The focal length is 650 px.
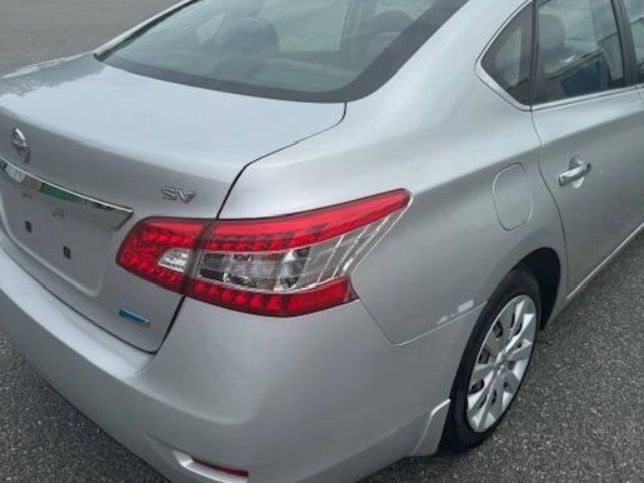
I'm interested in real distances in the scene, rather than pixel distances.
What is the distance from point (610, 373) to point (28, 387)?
238 cm

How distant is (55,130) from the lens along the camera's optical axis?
1716 mm

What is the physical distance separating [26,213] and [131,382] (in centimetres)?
65

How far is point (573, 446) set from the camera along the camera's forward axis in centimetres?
231

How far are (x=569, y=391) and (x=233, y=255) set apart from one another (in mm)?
1769

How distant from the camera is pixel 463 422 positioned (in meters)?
2.09

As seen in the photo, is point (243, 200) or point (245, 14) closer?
point (243, 200)

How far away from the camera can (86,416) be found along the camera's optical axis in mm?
1860

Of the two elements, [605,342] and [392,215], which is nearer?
[392,215]

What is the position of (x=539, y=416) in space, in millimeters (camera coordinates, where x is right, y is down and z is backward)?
(839, 673, -2464)

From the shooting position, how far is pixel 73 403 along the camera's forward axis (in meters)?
1.89

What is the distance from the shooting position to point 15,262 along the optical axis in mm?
2061

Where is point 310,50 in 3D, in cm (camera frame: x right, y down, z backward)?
(-4, -64, -217)

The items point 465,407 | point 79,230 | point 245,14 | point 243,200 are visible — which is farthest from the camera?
point 245,14

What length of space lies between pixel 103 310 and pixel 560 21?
74.8 inches

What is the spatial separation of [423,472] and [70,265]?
131 centimetres

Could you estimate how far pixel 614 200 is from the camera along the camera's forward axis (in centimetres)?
264

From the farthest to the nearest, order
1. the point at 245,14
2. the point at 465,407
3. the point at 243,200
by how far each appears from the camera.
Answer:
the point at 245,14 > the point at 465,407 > the point at 243,200

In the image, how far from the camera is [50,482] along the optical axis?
2.16 meters

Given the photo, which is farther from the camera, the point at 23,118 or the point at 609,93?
the point at 609,93

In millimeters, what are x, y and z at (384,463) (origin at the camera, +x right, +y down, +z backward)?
(175, 619, -1805)

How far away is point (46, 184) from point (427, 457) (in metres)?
1.50

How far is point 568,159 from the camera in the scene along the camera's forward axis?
7.22 ft
